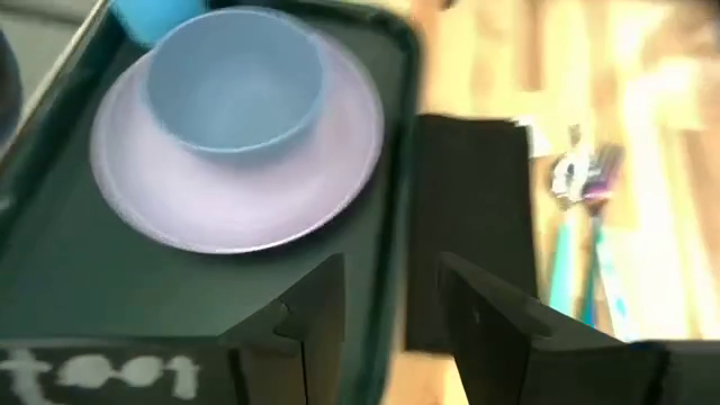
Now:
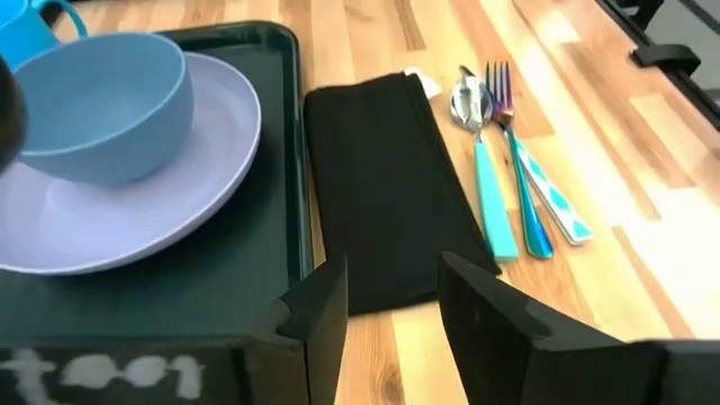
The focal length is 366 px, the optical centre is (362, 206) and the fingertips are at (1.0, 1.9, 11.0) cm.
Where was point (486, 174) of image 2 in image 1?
[563, 256]
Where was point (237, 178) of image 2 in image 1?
[341, 206]
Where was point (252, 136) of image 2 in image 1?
[365, 154]
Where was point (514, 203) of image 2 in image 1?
[580, 290]
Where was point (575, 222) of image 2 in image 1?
[627, 329]
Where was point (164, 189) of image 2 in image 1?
[275, 184]
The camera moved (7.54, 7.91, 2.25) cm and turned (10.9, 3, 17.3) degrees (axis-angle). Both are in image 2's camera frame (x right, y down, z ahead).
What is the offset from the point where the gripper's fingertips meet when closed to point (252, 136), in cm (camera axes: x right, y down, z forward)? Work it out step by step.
Match in image 1: (365, 154)
Lens distortion: small
Without the rotation = (365, 154) rotated by (-10.9, -3, -17.3) degrees = (341, 227)
Shift in y = 227 - 136 = 91 px
Pixels from centre = 227 - 206 = 21 px
Depth = (focal length * move down - pixels from centre * move ahead) / shift = (366 * 7.91 - 21 * 2.25) / 91 = (2895.06 - 47.25) / 91 = 2847.81 / 91 = 31.3 cm
Right of the camera = (x - centre x) * depth / focal length = (252 - 362) * 31.3 / 366 = -9.4 cm
Down from the camera = (y - centre y) * depth / focal length = (136 - 206) * 31.3 / 366 = -6.0 cm
Offset = (right, down, depth) - fingertips = (-9.4, -6.0, 31.3) - (1.0, 1.9, 11.0) = (-10.4, -7.9, 20.3) cm
Between the fingers? no
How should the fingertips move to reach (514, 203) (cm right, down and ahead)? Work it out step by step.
Match in image 1: (580, 290)
Lens distortion: small
Without the rotation = (580, 290) rotated by (-10.9, -3, -17.3) degrees = (590, 293)
Shift in y = 293 - 203 = 90 px
Pixels from centre = 293 - 206 = 87 px
Depth = (focal length * move down - pixels from centre * move ahead) / shift = (366 * 7.91 - 87 * 2.25) / 90 = (2895.06 - 195.75) / 90 = 2699.31 / 90 = 30.0 cm
Right of the camera = (x - centre x) * depth / focal length = (514 - 362) * 30.0 / 366 = 12.5 cm
Down from the camera = (y - centre y) * depth / focal length = (203 - 206) * 30.0 / 366 = -0.2 cm
Offset = (right, down, depth) - fingertips = (12.5, -0.2, 30.0) - (1.0, 1.9, 11.0) = (11.5, -2.1, 19.0) cm
Between the fingers? no
